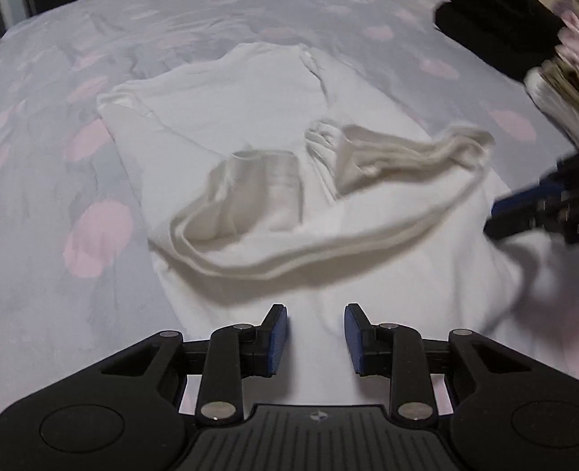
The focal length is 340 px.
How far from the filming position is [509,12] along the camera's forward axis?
0.381 metres

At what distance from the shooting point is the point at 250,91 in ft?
1.248

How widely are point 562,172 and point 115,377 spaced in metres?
0.267

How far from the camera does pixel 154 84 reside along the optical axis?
1.316 feet

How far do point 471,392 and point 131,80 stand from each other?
51.1cm

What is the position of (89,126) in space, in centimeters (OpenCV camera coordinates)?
(-25.4, -13.4, 35.1)

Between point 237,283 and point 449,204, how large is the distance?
154 mm

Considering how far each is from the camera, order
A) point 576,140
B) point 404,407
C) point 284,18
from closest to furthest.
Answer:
point 404,407 → point 576,140 → point 284,18

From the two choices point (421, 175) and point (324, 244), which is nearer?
point (324, 244)

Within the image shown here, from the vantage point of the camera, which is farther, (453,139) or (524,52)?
(524,52)

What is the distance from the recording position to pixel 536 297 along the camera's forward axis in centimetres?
21.8

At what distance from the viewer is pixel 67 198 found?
0.281 meters

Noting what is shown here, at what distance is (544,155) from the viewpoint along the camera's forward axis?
0.330 metres

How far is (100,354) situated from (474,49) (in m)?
0.717

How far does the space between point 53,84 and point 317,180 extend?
54.7 cm

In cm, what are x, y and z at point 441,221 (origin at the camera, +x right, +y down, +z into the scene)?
(10.1, -0.9, 20.8)

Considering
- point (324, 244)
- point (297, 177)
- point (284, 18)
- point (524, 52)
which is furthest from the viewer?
point (284, 18)

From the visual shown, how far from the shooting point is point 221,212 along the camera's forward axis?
7.29 inches

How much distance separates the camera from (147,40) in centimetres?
50.9

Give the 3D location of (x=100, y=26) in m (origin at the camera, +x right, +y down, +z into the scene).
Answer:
(-0.483, -0.511, 0.616)

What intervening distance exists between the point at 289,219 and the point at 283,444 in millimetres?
150

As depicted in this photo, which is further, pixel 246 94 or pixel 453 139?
pixel 246 94

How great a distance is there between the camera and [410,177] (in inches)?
9.01
